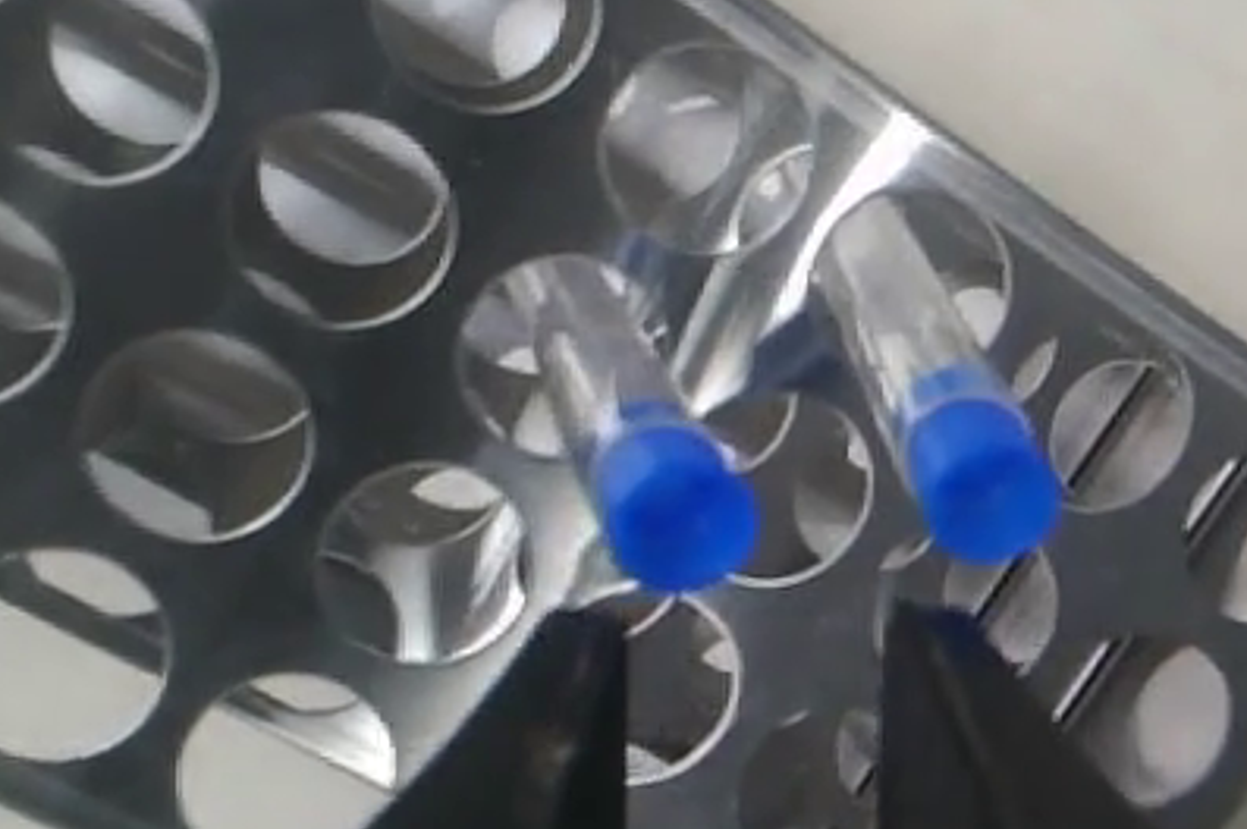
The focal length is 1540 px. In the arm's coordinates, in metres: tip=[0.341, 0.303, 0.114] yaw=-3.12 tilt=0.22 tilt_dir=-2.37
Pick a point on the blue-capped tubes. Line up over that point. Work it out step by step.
Blue-capped tubes: at (673, 500)
Where the gripper would land: (621, 338)
Gap right in the picture ≈ -0.006 m, after correcting for the viewing angle (in raw pixels, the point is right of the landing spot)
Gap up in the picture ≈ 0.015 m, after correcting for the viewing angle (in raw pixels, the point is below the landing spot)
Picture right, in the arm's axes = (cos(yaw), sin(yaw)) = (cos(-3.12), sin(-3.12)) = (-1.000, -0.022)
Picture up, in the arm's axes = (-sin(yaw), cos(yaw)) = (0.022, -1.000)
Move = gap right × picture right + gap up × picture up = -0.006 × (-1.000, -0.022) + 0.015 × (0.022, -1.000) = (0.006, -0.015) m
New position = tip + move = (0.341, 0.303) + (0.006, -0.015) = (0.347, 0.288) m
Distance to move = √(0.006² + (-0.015)²) = 0.016 m
Lined up to begin with (within 0.02 m)? 0.016 < 0.02, so yes
